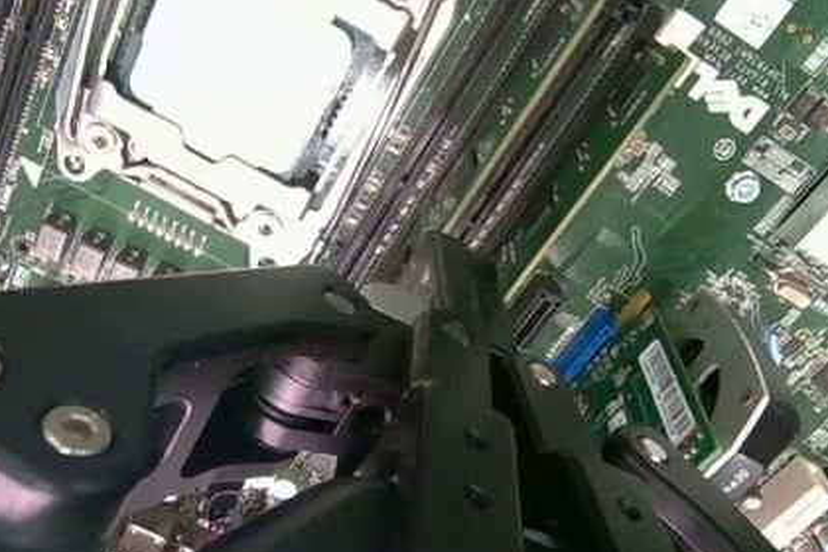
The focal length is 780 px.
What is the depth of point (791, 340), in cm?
21.5
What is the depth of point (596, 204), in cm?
19.9
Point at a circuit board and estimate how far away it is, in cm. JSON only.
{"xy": [700, 135], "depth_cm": 18.8}
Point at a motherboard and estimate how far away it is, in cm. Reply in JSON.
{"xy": [712, 91], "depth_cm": 18.3}
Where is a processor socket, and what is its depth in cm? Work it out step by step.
Location: (263, 30)
Edge pixels: (96, 12), (402, 102)
Apparent size = sqrt((402 - 96)^2 + (102 - 12)^2) = 319 px
Physical size: about 7.4 cm
Depth = focal length * physical size / apparent size = 780 * 7.4 / 319 = 18.1 cm
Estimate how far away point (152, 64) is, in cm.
18.1
